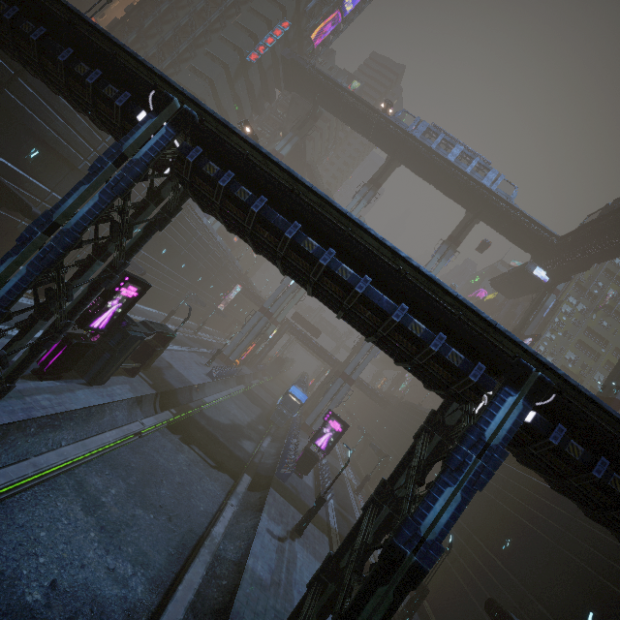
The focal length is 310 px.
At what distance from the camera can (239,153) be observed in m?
10.5

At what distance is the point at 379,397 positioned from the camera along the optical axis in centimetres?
6191

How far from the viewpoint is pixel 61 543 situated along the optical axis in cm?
973

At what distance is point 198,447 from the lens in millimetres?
21188

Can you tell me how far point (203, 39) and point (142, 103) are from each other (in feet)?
145

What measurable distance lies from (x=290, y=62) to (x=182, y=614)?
196 feet

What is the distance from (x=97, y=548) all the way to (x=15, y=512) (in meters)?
2.76

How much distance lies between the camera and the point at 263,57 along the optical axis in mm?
45500

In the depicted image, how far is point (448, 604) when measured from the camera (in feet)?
70.8

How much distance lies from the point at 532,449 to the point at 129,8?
6485 cm

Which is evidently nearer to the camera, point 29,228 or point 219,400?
point 29,228

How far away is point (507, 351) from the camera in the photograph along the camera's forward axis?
9.16m

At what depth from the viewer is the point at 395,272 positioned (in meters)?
8.98

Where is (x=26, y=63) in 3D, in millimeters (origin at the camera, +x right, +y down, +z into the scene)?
(-10676, -9289, 11680)

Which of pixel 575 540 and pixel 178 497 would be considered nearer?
pixel 178 497

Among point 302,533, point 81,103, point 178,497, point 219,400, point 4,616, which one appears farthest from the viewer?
point 219,400

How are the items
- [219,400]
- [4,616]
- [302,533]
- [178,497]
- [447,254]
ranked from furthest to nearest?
[447,254] → [219,400] → [302,533] → [178,497] → [4,616]

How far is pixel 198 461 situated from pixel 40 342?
1210 cm

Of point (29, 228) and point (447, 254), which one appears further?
point (447, 254)

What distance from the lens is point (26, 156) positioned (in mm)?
19266

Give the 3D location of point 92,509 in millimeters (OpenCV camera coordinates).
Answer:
(-8090, 7405, 11531)

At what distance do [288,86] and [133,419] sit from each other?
54.7 m

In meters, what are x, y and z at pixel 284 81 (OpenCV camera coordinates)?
(-4.22, -37.53, 51.00)
